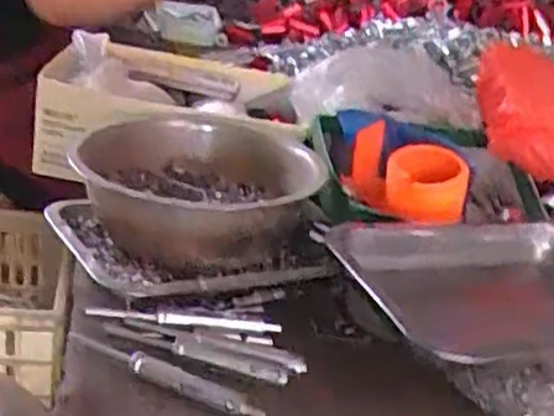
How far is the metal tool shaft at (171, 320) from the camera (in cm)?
62.0
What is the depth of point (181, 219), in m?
0.682
